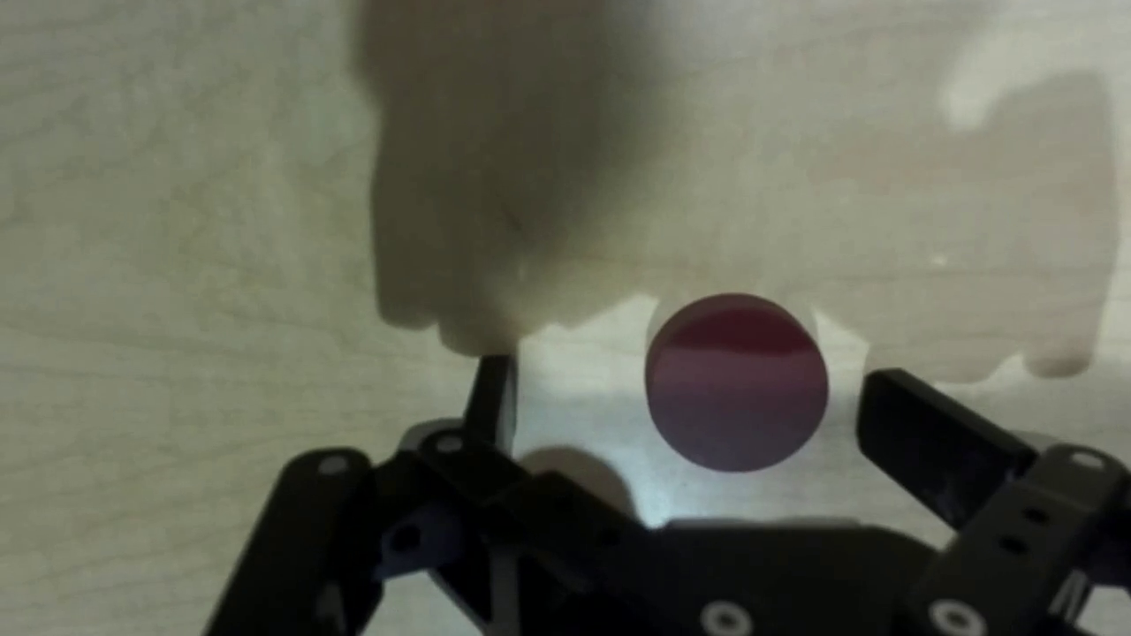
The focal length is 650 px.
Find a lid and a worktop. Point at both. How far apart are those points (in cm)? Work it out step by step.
Lid: pixel (739, 384), depth ~ 13.6 cm
Worktop: pixel (177, 222), depth ~ 15.4 cm
Gap across the image ~ 13.4 cm
Depth gap = 15.4 - 13.6 = 1.8 cm
Straight-line distance = sqrt(gap across the image**2 + depth gap**2) = sqrt(13.4**2 + 1.8**2) = 13.5 cm
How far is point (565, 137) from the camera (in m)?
0.14
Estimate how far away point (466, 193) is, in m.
0.15
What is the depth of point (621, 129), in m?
0.14
